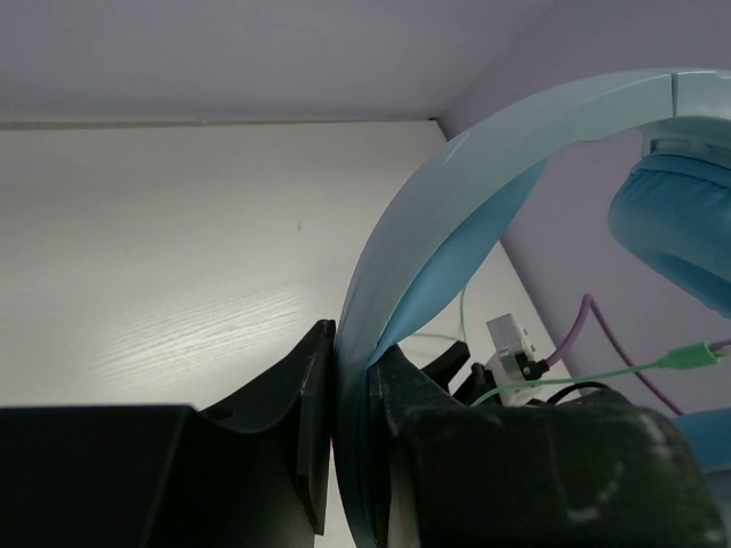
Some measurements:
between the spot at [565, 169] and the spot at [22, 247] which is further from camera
The spot at [565, 169]
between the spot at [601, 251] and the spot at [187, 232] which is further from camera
The spot at [601, 251]
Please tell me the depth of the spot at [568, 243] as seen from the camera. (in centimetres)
86.2 cm
